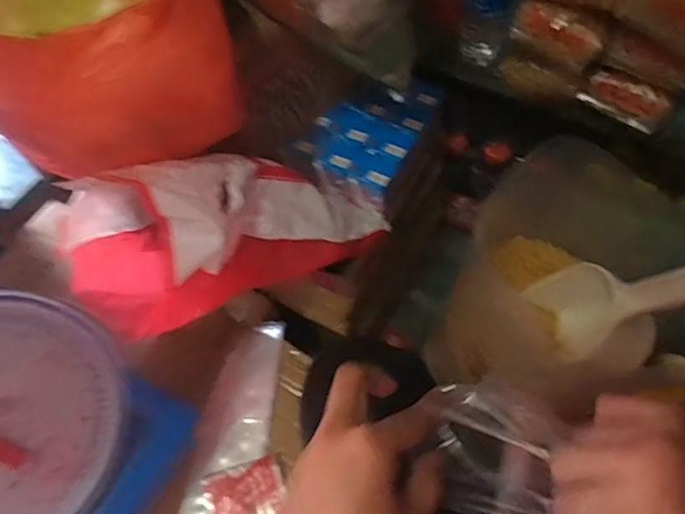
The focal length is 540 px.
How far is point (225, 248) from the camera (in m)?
0.456
